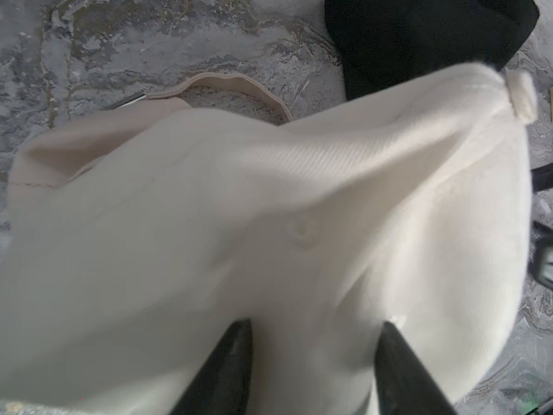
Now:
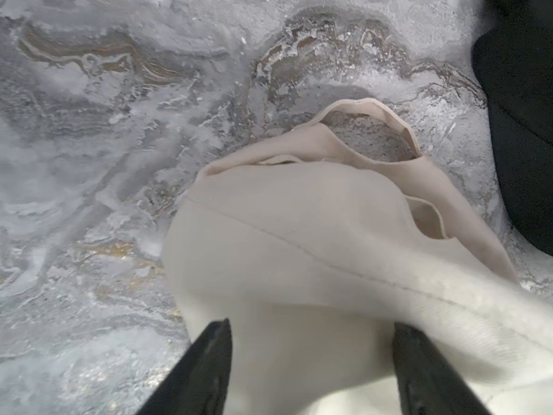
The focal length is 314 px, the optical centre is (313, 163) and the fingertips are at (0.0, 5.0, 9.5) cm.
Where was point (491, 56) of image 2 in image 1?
[333, 9]
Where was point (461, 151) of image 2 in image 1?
[316, 108]
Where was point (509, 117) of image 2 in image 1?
[359, 73]
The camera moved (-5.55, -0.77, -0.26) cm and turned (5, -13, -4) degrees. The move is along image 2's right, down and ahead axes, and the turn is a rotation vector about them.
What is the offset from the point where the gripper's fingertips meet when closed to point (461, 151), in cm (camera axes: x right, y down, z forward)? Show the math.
Match in image 1: (316, 108)
Lens distortion: small
Without the rotation = (316, 108) rotated by (-5, 13, 4) degrees = (391, 138)
Disparity in x = 391 - 461 = -70 px
Pixels from centre = 391 - 313 = 78 px
Depth = (focal length * move right - pixels from centre * move ahead) / disparity = (314 * (-5.55) - 78 * (-0.26)) / (-70) = (-1742.7 - (-20.28)) / (-70) = -1722.42 / (-70) = 24.6 cm
Right of the camera = (x - centre x) * depth / focal length = (461 - 313) * 24.6 / 314 = 11.6 cm
Down from the camera = (y - centre y) * depth / focal length = (151 - 163) * 24.6 / 314 = -0.9 cm
From the fingertips = (right, down, depth) - fingertips = (11.6, -0.9, 24.6) - (0.0, 5.0, 9.5) = (11.6, -5.9, 15.1) cm
Would closing now pinch that exact spot? no
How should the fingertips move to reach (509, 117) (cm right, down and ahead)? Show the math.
Match in image 1: (359, 73)
Lens distortion: small
Without the rotation = (359, 73) rotated by (-5, 13, 4) degrees = (439, 103)
Disparity in x = 439 - 509 = -70 px
Pixels from centre = 439 - 313 = 126 px
Depth = (focal length * move right - pixels from centre * move ahead) / disparity = (314 * (-5.55) - 126 * (-0.26)) / (-70) = (-1742.7 - (-32.76)) / (-70) = -1709.94 / (-70) = 24.4 cm
Right of the camera: about 15.3 cm
Down from the camera: about -3.4 cm
From the fingertips = (right, down, depth) - fingertips = (15.3, -3.4, 24.4) - (0.0, 5.0, 9.5) = (15.3, -8.4, 14.9) cm
Would closing now pinch that exact spot? no
